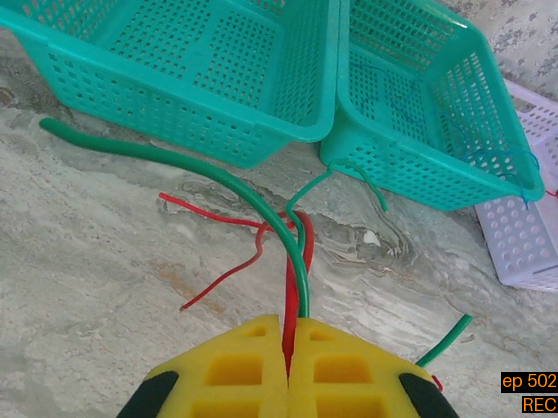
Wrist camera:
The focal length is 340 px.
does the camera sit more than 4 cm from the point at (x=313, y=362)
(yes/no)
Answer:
yes
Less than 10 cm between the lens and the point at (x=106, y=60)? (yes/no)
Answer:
no
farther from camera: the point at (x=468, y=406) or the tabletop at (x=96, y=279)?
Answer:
Out of the point at (x=468, y=406) and the tabletop at (x=96, y=279), the one further from the camera is the point at (x=468, y=406).
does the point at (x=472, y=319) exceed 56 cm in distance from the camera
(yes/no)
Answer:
no
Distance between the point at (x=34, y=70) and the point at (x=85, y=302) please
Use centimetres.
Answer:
Measured point to point, the point at (x=34, y=70) and the point at (x=85, y=302) are 22.7 cm apart.
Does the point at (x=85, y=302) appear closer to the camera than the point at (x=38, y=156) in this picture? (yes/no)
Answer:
yes
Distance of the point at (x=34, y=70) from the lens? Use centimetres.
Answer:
The range from the camera to the point at (x=34, y=70) is 31.5 cm.
